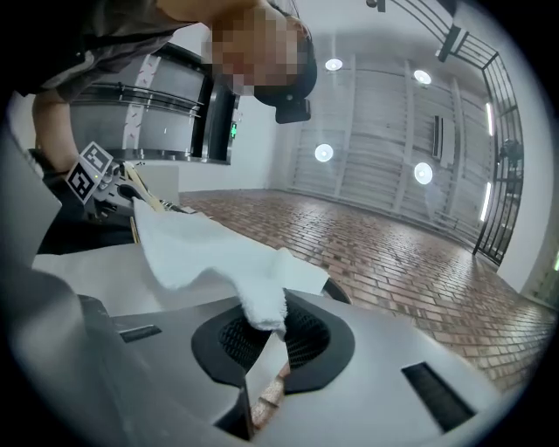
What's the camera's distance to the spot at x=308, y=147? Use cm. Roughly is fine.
402 cm
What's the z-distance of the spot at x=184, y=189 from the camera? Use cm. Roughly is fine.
194 cm
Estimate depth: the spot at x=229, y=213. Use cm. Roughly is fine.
117 cm
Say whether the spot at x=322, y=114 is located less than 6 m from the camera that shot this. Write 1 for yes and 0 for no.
1
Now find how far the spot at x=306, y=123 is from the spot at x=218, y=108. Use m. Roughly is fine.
3.05 m
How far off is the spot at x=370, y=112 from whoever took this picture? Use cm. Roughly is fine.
286 cm
